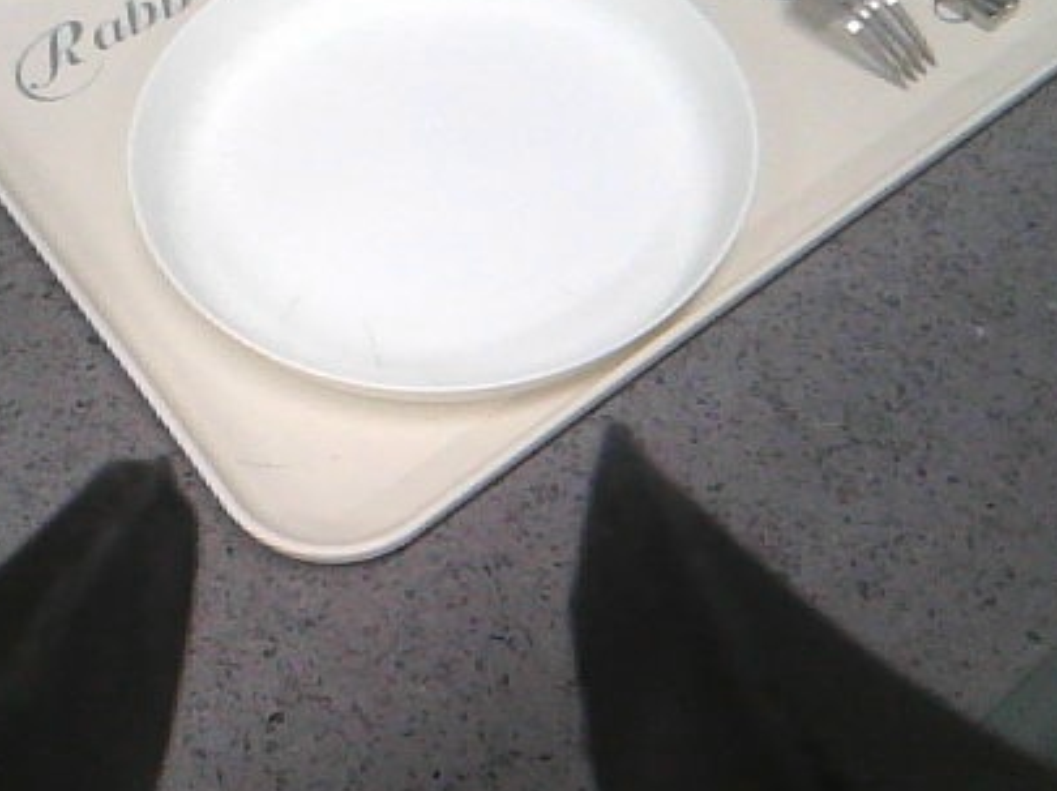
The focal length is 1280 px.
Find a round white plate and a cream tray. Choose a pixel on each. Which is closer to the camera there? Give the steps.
Round white plate: pixel (444, 152), depth: about 39.3 cm
Cream tray: pixel (27, 43), depth: about 43.6 cm
Comparison: 39.3 < 43.6
Closer to the camera: round white plate
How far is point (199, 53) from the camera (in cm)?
40.6
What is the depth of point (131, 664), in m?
0.102
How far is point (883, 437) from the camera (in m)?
0.331
